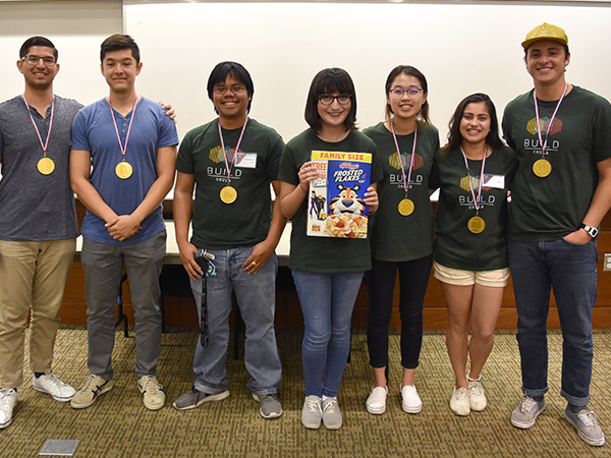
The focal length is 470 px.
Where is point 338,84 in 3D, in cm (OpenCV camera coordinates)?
(12, -54, 175)

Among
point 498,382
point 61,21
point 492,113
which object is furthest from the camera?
point 61,21

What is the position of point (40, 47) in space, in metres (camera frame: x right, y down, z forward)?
(-1.15, -0.79, 2.03)

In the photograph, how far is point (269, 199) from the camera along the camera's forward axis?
2120 millimetres

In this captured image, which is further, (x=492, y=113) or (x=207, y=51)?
(x=207, y=51)

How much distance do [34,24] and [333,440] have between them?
10.2 ft

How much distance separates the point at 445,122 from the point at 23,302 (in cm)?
266

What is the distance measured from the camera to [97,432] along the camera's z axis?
6.78 feet

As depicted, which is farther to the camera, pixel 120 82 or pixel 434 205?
pixel 434 205

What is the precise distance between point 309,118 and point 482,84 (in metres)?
1.71

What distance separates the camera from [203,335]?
2168 mm

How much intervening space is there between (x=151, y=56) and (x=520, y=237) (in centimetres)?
244

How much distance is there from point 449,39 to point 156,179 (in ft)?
6.68

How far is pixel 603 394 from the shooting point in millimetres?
2427

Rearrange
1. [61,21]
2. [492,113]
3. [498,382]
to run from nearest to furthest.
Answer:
[492,113], [498,382], [61,21]

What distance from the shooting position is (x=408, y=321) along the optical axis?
7.15ft

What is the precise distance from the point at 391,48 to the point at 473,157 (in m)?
1.26

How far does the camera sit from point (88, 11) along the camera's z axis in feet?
9.82

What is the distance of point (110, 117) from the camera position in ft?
6.78

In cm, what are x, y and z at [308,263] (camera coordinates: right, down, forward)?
(1, 14, 191)

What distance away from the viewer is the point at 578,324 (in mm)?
1995

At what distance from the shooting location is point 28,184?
2.10 meters

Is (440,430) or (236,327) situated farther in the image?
(236,327)
